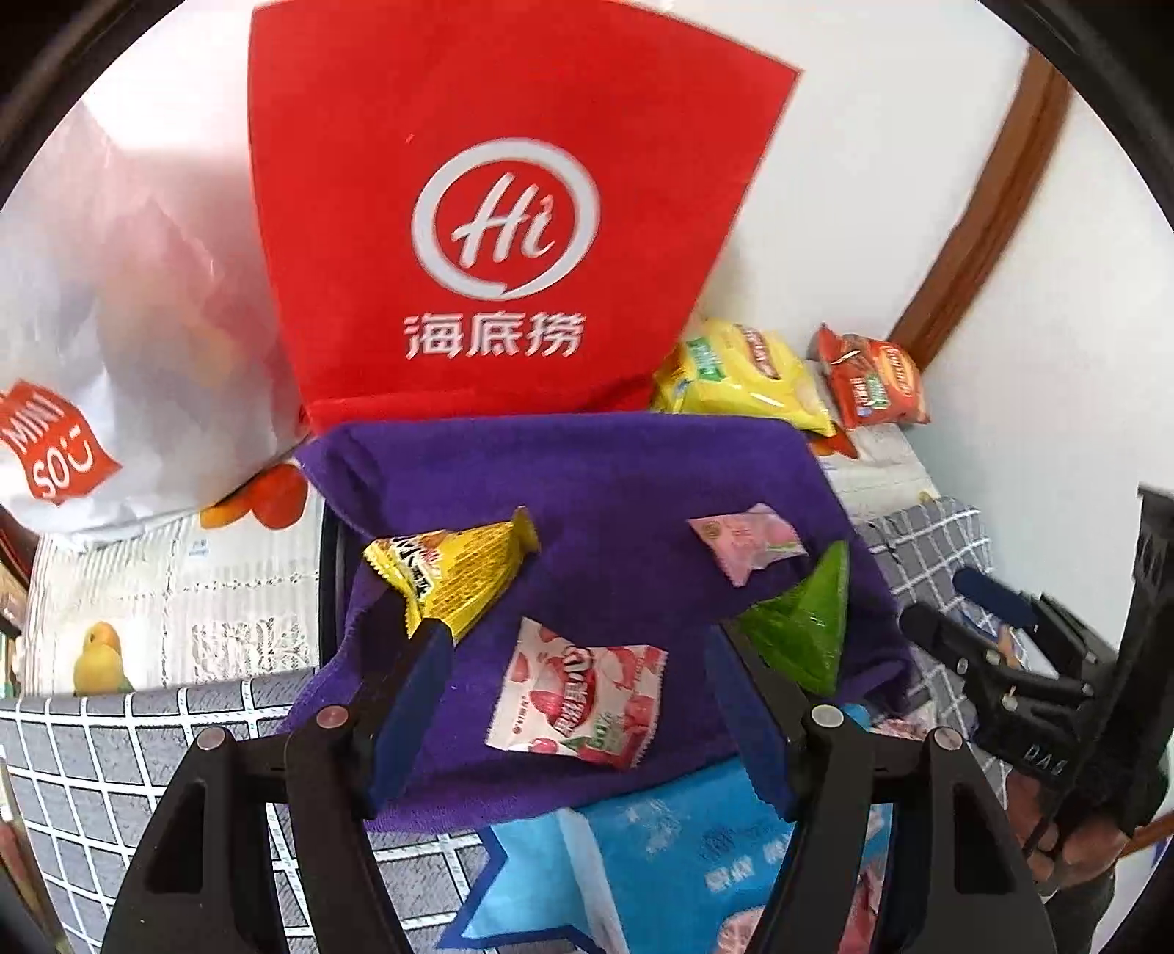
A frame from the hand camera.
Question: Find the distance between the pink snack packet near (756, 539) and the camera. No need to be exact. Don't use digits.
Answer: Two hundred seventy-one millimetres.

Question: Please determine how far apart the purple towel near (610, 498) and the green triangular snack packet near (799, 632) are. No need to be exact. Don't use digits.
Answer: One hundred forty-two millimetres.

